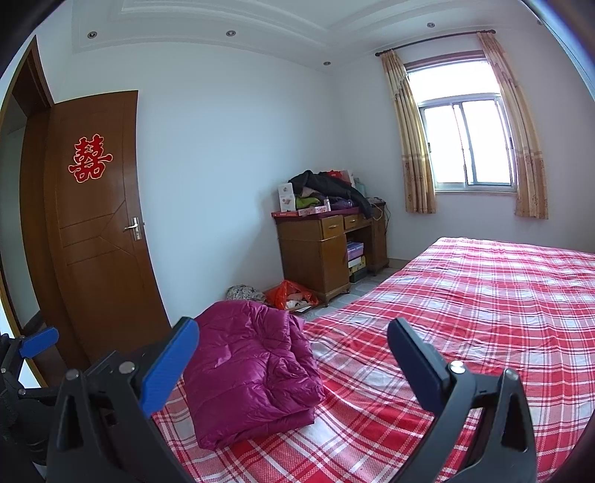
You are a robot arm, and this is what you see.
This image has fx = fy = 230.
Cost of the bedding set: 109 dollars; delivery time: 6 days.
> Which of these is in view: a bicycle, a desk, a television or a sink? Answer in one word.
Desk
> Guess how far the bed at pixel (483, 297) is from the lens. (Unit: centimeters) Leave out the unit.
49
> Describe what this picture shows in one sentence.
A bedroom with a plaid-covered bed, a folded purple padded item on it, a cluttered wooden desk, a window and a brown door, with dark gripper parts in the foreground.
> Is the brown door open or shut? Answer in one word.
Open
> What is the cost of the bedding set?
The bedding set costs 109 dollars.
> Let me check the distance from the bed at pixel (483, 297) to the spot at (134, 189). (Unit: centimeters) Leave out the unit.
197
